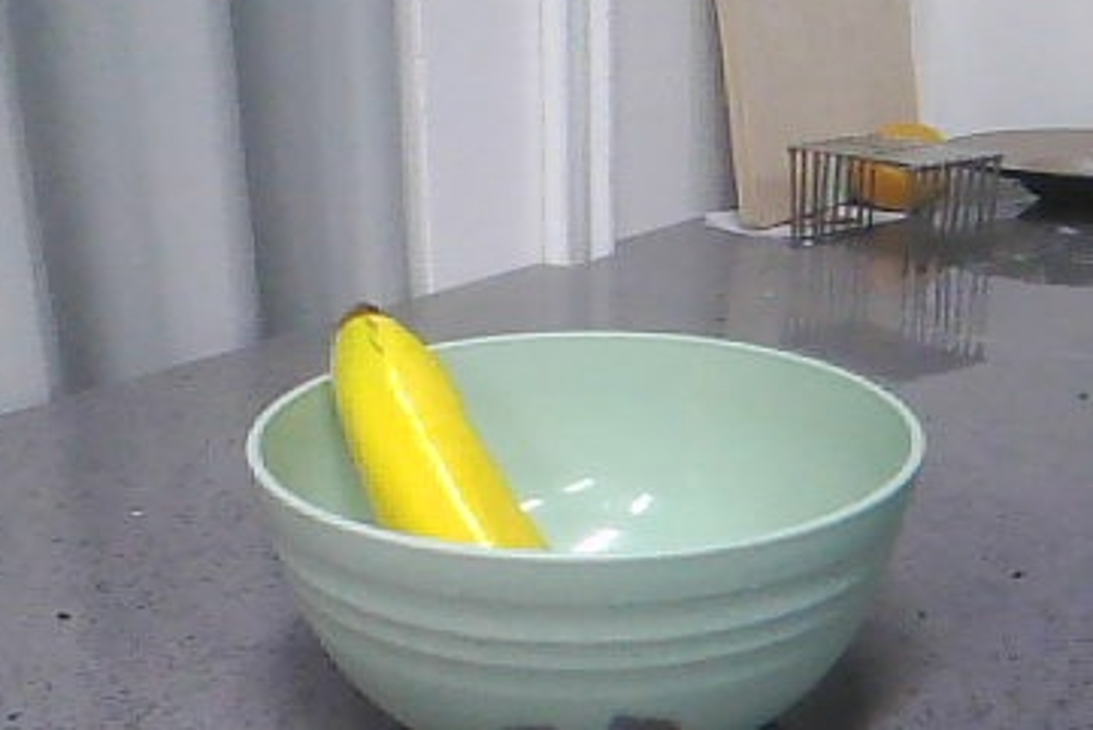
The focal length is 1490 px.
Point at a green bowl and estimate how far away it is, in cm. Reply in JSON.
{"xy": [716, 483], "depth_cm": 51.9}
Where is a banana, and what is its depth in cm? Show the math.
Position in the image: (434, 477)
Endpoints: (364, 477), (467, 418)
Size in pixels = sqrt((467 - 364)**2 + (477 - 418)**2) = 119 px
Physical size ~ 3.6 cm
Depth = focal length * physical size / size in pixels = 1490 * 3.6 / 119 = 45.1 cm
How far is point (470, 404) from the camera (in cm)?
52.3
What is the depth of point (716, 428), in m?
0.521
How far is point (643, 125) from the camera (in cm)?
110.0
